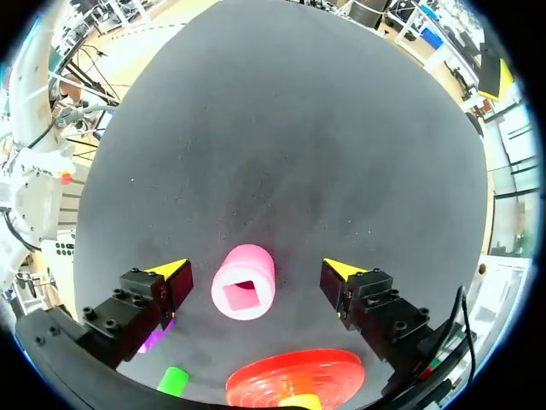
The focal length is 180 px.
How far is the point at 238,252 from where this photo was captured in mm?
117

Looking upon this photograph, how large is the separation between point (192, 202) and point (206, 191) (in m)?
0.014

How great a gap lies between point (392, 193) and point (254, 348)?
19.6 cm

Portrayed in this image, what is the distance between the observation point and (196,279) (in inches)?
5.33

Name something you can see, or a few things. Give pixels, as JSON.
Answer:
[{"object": "pink cylinder", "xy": [246, 281]}]

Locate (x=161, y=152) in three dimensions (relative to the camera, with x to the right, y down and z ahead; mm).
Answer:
(-93, -43, 144)

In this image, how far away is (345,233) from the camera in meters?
0.136

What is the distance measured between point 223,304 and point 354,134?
165 millimetres

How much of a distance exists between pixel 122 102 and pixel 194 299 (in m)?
0.243

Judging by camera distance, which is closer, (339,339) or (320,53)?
(339,339)

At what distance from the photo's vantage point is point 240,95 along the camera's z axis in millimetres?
146

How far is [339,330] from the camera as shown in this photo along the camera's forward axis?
0.128 metres

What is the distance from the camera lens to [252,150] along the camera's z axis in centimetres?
14.2

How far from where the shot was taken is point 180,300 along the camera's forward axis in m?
0.084

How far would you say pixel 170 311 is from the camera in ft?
0.230

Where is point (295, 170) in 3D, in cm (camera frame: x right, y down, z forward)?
(2.6, -2.3, 14.0)
